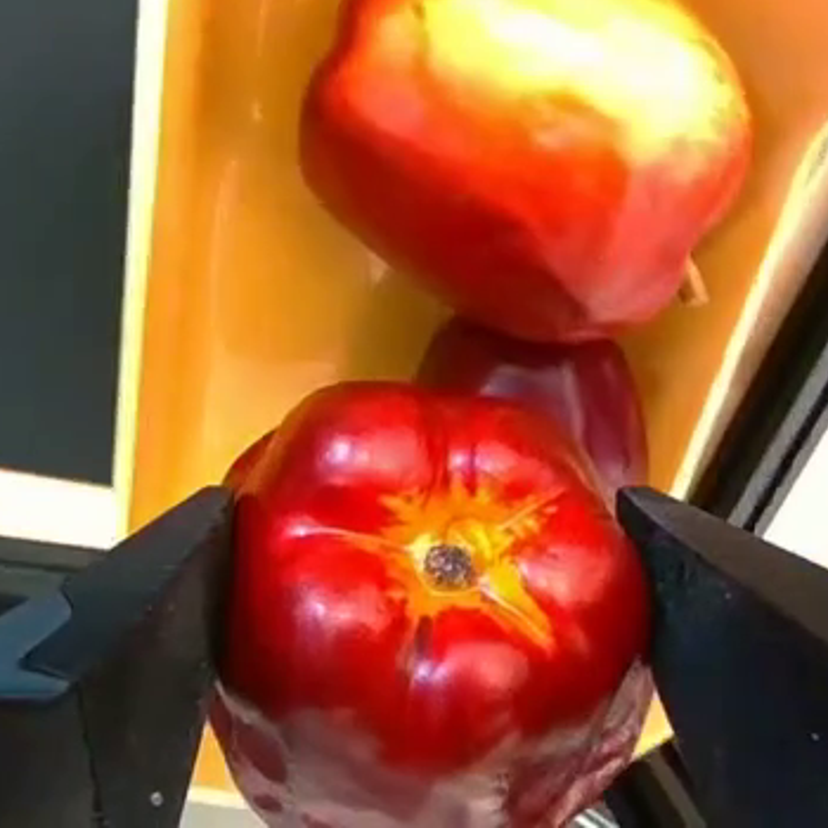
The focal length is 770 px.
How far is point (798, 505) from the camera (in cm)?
29.1
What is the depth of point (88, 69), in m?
0.175
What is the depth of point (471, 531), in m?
0.093
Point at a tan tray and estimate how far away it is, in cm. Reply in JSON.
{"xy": [268, 315], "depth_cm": 19.8}
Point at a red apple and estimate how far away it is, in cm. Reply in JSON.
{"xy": [526, 110], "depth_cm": 12.9}
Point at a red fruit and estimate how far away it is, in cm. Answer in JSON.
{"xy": [431, 699], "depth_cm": 8.2}
